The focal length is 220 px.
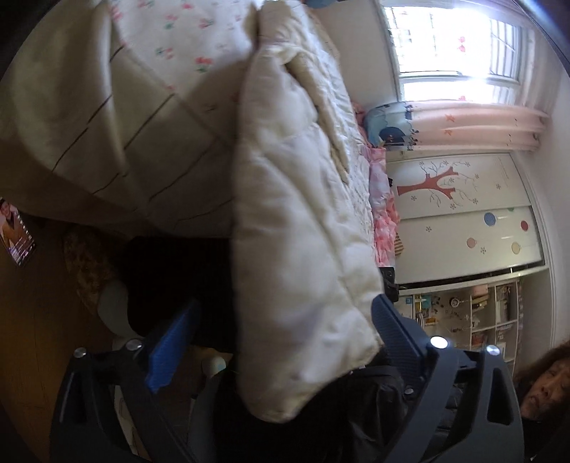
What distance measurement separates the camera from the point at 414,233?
170.4 centimetres

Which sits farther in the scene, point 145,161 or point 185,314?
point 145,161

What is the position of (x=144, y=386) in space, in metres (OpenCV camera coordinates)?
(-0.044, 0.046, 0.045)

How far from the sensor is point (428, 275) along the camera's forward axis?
1548 mm

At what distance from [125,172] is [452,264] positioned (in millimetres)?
2057

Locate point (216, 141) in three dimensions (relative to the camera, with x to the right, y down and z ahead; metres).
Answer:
(-0.052, -0.073, 0.147)

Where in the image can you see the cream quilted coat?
[303,249]

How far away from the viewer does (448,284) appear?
56.35 inches

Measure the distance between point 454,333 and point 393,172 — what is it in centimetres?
179.2

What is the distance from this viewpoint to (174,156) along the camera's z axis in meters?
0.14

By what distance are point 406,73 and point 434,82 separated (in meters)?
0.24

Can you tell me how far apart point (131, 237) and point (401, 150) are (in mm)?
2103

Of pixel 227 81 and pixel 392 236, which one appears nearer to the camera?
pixel 227 81

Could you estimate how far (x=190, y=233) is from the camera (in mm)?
249

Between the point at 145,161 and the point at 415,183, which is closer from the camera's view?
the point at 145,161

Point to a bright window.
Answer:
(459, 46)

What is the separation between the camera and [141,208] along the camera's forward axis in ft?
0.56

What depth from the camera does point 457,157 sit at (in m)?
1.62

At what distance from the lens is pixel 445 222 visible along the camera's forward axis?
1.58 m
